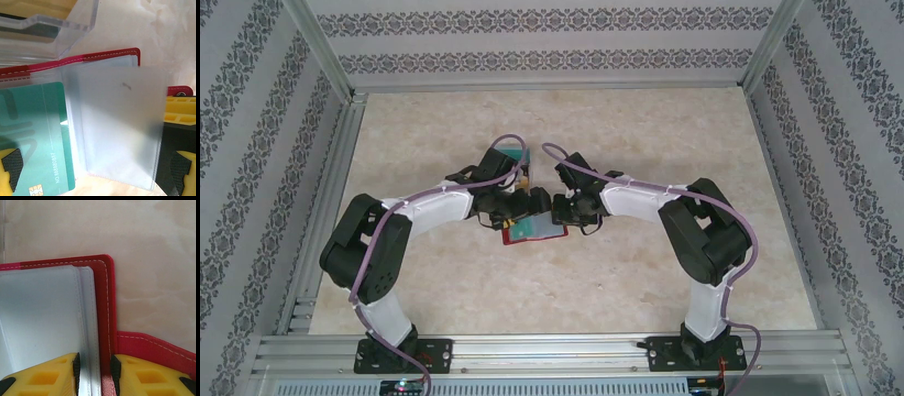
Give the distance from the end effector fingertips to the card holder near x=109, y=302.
The gap is 36 mm.
